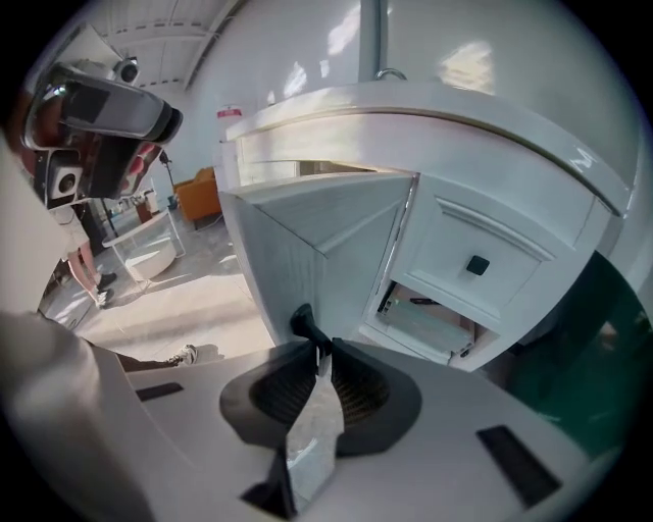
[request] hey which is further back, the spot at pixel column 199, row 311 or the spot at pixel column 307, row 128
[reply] the spot at pixel column 199, row 311
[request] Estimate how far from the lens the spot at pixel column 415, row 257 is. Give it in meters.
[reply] approx. 0.264 m
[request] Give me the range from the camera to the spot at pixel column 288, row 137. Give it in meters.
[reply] approx. 0.313 m
